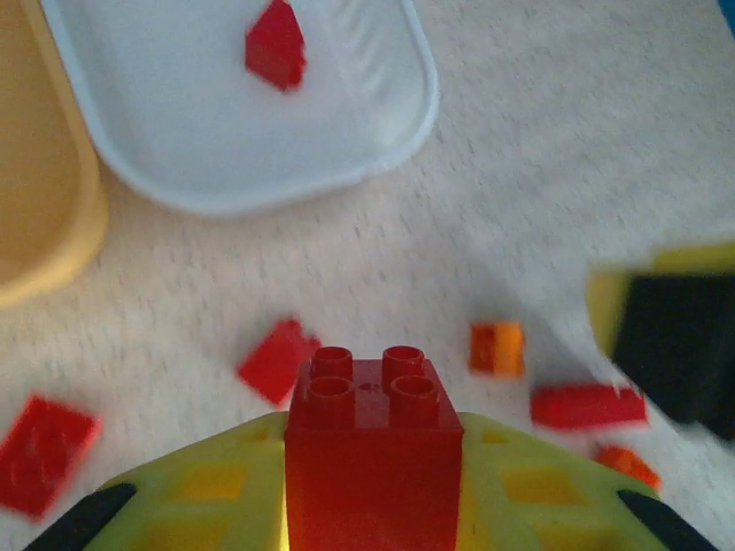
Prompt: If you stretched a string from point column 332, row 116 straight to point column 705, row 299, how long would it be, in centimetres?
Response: I get 22 centimetres.

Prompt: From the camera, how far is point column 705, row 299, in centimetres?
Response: Close to 14 centimetres.

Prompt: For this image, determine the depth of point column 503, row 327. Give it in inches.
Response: The camera is 10 inches from point column 503, row 327.

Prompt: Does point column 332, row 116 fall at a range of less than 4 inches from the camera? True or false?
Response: false

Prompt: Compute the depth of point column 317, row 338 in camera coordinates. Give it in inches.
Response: It's about 10 inches away.

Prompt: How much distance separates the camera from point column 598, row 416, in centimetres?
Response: Estimated at 27 centimetres.

